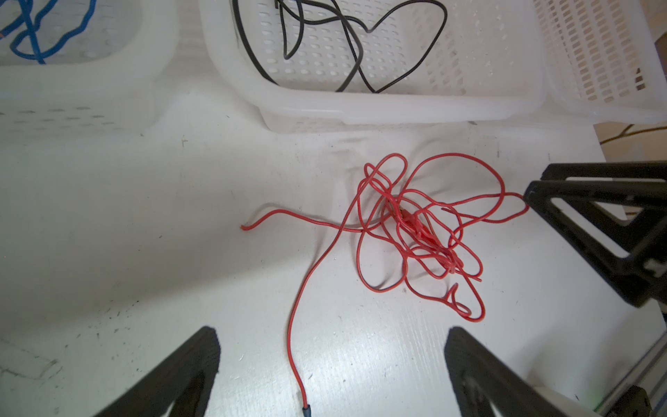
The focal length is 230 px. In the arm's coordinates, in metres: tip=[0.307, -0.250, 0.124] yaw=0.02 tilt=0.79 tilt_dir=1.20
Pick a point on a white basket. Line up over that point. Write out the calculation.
White basket: pixel (87, 93)
Where the gripper would land: (282, 306)
Gap right in the picture ≈ -0.096 m
Gap up in the picture ≈ 0.087 m
Picture right, in the arm's axes = (cos(yaw), sin(yaw)) = (cos(0.02), sin(0.02)) = (1.000, 0.020)
Picture up, in the arm's axes = (-sin(yaw), cos(yaw)) = (-0.020, 1.000)
Move = gap right * picture right + gap up * picture up = -0.096 * (1.000, 0.020) + 0.087 * (-0.020, 1.000) = (-0.098, 0.085) m
Goal = tip + move = (0.307, -0.250) + (-0.098, 0.085) = (0.209, -0.165) m
Distance to move = sqrt((-0.098)^2 + 0.085^2) = 0.130 m
Lined up before moving (within 0.02 m)? 0.130 >= 0.02, so no
